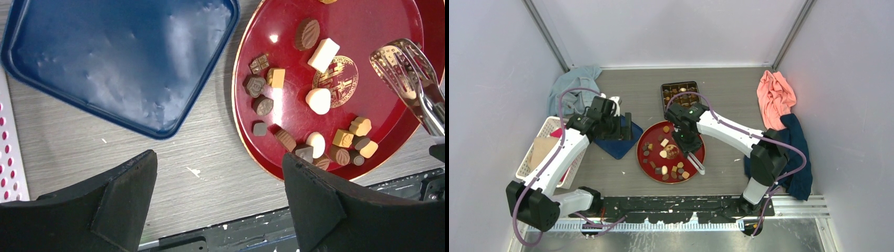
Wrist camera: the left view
camera to the illegible gold emblem @ [344, 71] distance pls
A. 30.4 cm B. 43.2 cm
A.
depth from camera for the point at [217, 64]
A. 53.9 cm B. 27.0 cm
B.
If I drew a straight line from the illegible gold emblem @ [344, 71] to the point at [215, 159], how long would it be?
A. 93.4 cm B. 21.1 cm C. 196.5 cm D. 44.4 cm
B.
Please report the distance between the lens and the point at [261, 184].
A. 71.8 cm B. 149.3 cm C. 34.5 cm D. 16.6 cm
C.
What is the direct line distance between the point at [271, 228] and the point at [220, 125]?
A. 2.3 cm B. 10.0 cm C. 21.0 cm D. 4.8 cm
C.
The point at [215, 159] — depth?
A. 50.8 cm B. 31.4 cm
B.
Compare the depth of the point at [271, 228] and the point at [148, 139]. Which is farther?
A. the point at [271, 228] B. the point at [148, 139]
A.
